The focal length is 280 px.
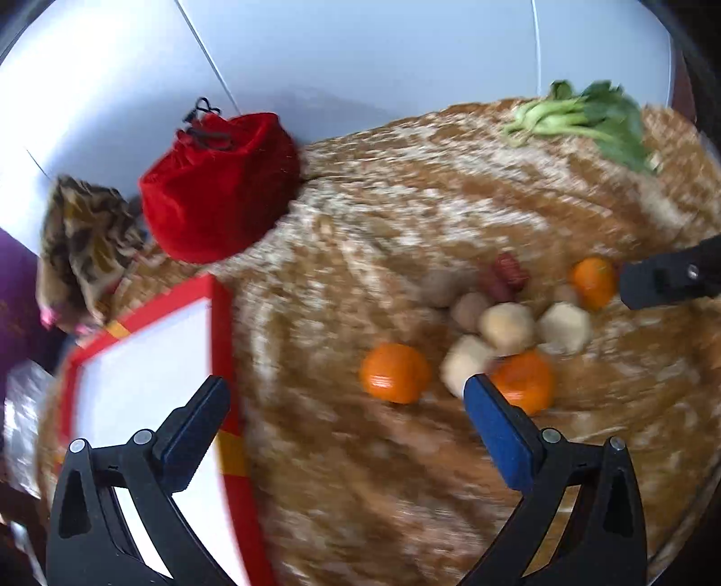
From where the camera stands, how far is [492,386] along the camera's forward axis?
89 millimetres

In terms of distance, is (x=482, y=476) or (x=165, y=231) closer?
(x=482, y=476)

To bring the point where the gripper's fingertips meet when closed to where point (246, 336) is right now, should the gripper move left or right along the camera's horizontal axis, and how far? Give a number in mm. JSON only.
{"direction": "left", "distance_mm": 69}

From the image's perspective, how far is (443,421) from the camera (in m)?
0.125

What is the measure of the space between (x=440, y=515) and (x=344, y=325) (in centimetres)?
12.2

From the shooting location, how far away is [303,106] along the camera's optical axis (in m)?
0.271

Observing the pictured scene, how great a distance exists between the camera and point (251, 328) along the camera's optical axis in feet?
0.602

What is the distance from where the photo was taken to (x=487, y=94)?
253mm

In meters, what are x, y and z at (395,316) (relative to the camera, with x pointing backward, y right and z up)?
(-0.163, 0.029, -0.013)

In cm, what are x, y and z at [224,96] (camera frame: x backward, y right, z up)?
(-24.3, -14.5, 23.5)

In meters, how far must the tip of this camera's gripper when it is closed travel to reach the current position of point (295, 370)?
0.043

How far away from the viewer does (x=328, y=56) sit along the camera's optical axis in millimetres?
220

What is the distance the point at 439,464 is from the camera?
113 millimetres

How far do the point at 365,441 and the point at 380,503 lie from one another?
0.114 ft

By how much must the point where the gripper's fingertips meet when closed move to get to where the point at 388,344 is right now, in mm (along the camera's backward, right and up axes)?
(-10, 22, 9)

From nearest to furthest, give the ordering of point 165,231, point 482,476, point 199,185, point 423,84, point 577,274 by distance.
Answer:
point 482,476 → point 577,274 → point 199,185 → point 165,231 → point 423,84

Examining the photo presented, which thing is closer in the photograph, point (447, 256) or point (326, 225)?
point (447, 256)

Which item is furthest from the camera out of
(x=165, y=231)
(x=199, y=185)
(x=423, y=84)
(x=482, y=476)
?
(x=423, y=84)

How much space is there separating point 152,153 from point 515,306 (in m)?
0.445

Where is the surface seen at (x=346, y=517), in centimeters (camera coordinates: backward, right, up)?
(-10.7, 0.0, -11.2)

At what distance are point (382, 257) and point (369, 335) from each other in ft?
0.170

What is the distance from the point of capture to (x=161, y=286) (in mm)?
238

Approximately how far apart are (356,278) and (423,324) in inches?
2.14

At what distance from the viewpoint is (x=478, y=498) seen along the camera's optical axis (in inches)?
3.76

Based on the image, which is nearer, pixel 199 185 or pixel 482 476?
pixel 482 476

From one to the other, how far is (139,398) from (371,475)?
0.652 ft

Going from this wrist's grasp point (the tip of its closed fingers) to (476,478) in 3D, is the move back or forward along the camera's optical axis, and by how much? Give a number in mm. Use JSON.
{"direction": "back", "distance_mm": 28}
